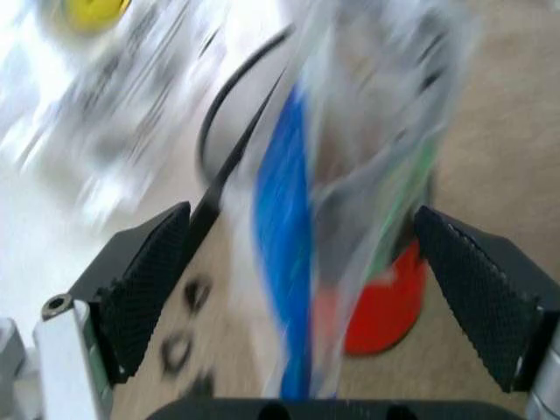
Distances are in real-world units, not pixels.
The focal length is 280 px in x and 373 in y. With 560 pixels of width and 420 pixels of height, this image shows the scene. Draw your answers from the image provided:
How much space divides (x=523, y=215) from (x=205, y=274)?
0.53 meters

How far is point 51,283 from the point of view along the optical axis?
16.23 inches

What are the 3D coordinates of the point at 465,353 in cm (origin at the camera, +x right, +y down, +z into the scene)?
(22.6, 12.8, 34.3)

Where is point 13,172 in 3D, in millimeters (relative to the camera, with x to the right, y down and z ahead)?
(-341, -39, 363)

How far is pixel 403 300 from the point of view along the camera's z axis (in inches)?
12.82

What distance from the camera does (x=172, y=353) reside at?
1.650 ft

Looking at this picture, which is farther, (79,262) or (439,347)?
(79,262)

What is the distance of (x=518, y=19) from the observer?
57.5 centimetres

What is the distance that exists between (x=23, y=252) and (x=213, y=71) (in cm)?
33.9

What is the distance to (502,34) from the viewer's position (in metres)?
0.57

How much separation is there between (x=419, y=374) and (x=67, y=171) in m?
0.48

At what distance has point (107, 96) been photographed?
36.4cm

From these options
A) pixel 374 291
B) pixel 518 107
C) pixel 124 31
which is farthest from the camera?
pixel 518 107

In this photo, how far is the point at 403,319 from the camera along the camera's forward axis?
0.35 m

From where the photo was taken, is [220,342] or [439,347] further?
[220,342]

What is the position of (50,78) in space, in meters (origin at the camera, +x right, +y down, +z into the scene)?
(-0.265, -0.117, 0.327)

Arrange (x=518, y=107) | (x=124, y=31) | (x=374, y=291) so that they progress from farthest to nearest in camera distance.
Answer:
(x=518, y=107) → (x=124, y=31) → (x=374, y=291)

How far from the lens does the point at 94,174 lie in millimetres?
369

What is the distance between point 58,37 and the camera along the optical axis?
0.33m

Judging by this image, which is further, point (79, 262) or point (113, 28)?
point (79, 262)

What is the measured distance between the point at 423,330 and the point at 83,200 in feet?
1.53

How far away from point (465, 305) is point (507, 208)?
0.41 metres
